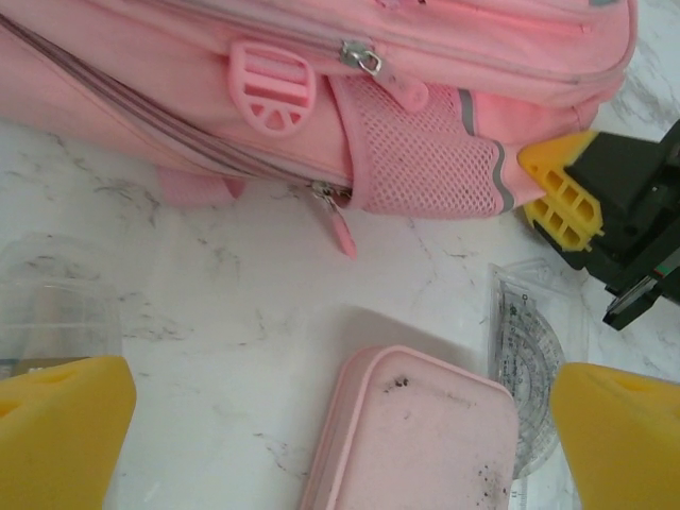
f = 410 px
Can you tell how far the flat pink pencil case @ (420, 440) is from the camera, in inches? About 6.7 in
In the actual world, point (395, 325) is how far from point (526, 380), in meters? About 0.093 m
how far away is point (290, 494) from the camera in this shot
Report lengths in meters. About 0.171 m
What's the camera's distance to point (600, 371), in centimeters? About 8.4 cm
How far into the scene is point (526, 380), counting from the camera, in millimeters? About 238 mm
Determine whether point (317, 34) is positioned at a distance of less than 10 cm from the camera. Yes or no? No
